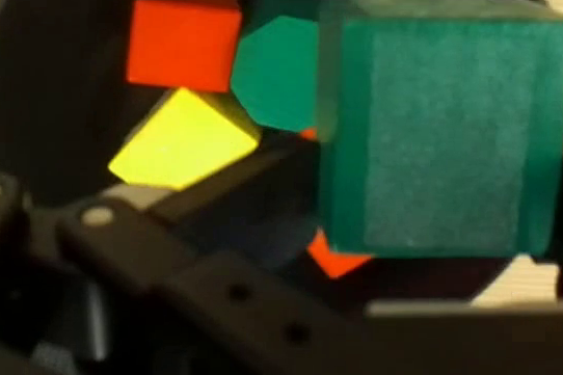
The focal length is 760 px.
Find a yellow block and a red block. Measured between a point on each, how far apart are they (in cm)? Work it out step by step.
Yellow block: at (195, 135), depth ≈ 24.7 cm
Red block: at (186, 8), depth ≈ 22.9 cm
Offset in the image plane ≈ 3.9 cm
Depth offset = 24.7 - 22.9 = 1.8 cm
Total distance = √(offset in the image plane² + depth offset²) = √(3.9² + 1.8²) = 4.3 cm
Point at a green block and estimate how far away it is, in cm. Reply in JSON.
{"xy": [445, 65], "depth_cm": 12.5}
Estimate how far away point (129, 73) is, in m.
0.237
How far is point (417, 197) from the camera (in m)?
0.131
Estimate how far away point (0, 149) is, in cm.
22.2
